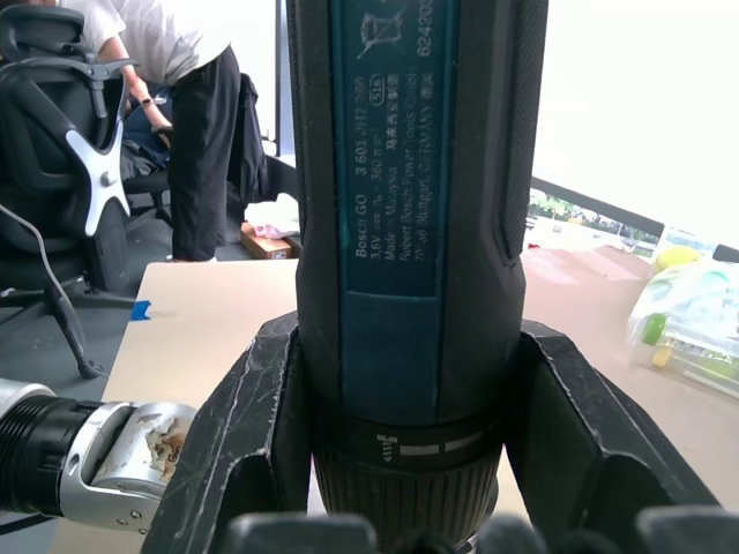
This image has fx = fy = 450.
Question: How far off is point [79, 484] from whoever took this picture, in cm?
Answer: About 18.6 cm from the camera.

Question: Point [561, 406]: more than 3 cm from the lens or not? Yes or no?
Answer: Yes

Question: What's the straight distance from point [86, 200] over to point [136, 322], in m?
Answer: Around 1.010 m.

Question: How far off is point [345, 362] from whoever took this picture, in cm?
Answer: Its depth is about 6.7 cm.

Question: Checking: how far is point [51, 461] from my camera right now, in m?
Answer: It's 0.191 m away.

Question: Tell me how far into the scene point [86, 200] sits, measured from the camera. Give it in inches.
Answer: About 49.2 in from the camera.

